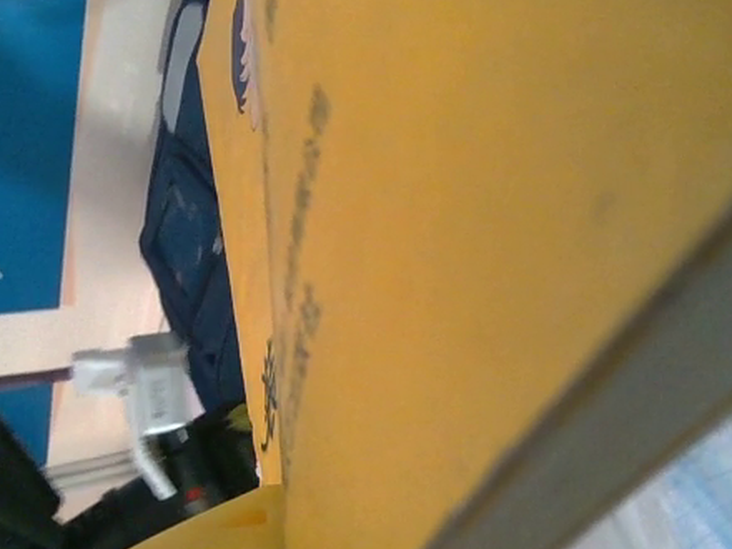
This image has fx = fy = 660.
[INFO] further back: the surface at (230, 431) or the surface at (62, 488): the surface at (62, 488)
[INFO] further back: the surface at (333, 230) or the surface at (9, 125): the surface at (9, 125)
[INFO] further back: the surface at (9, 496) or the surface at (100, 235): the surface at (100, 235)
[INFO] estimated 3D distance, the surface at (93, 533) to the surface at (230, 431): 3.3 inches
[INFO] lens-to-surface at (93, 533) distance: 12.7 inches
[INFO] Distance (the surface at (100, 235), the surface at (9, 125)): 6.5 inches
